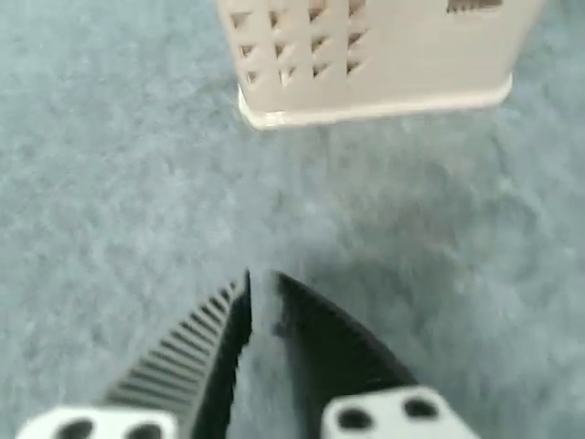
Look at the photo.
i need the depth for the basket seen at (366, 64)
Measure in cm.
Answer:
about 18.3 centimeters
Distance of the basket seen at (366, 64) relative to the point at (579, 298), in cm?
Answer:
about 13.0 centimeters
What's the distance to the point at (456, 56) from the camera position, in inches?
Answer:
about 7.2 inches
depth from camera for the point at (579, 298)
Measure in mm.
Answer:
about 164 millimeters
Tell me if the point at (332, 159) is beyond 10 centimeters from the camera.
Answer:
yes
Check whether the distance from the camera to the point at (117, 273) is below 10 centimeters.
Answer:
no
